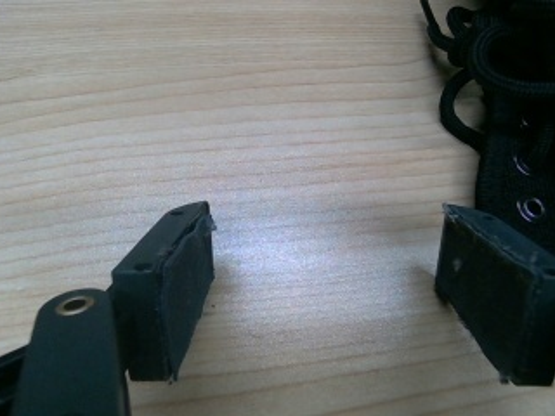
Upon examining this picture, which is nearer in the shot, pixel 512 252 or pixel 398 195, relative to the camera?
pixel 512 252

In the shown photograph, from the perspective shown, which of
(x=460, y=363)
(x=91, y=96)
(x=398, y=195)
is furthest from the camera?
(x=91, y=96)

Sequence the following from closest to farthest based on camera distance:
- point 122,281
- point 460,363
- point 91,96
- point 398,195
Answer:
1. point 122,281
2. point 460,363
3. point 398,195
4. point 91,96

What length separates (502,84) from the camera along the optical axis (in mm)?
113

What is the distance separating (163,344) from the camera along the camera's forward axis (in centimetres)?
6.8

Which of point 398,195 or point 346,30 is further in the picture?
point 346,30

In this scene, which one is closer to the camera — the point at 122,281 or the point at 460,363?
the point at 122,281

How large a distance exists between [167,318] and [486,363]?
0.288 feet

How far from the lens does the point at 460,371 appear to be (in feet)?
0.331

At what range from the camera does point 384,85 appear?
0.152 meters

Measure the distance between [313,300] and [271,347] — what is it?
0.018 m

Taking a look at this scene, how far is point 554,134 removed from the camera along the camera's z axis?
117 millimetres

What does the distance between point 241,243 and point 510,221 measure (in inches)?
3.32

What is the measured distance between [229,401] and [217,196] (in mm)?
63

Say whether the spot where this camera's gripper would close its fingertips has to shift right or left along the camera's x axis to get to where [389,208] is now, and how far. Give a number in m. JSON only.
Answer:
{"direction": "right", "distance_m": 0.024}

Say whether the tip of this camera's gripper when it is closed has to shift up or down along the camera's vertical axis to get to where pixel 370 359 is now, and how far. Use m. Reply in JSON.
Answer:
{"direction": "down", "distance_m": 0.034}

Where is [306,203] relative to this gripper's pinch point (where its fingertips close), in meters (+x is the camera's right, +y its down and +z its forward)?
(-0.004, -0.009, 0.014)

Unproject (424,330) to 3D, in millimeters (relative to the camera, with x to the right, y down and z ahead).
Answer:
(42, 35, 106)

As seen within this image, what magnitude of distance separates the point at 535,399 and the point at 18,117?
7.47 inches

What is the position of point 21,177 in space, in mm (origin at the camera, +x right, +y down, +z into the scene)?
(-90, -11, 134)

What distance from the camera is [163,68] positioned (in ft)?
0.525

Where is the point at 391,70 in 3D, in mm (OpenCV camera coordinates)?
(48, -58, 156)

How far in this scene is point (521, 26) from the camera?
0.119m

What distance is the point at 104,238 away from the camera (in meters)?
0.122

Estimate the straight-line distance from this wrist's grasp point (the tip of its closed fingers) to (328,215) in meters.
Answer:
0.013

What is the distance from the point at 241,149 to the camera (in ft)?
0.454

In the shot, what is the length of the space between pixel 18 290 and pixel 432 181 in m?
0.138
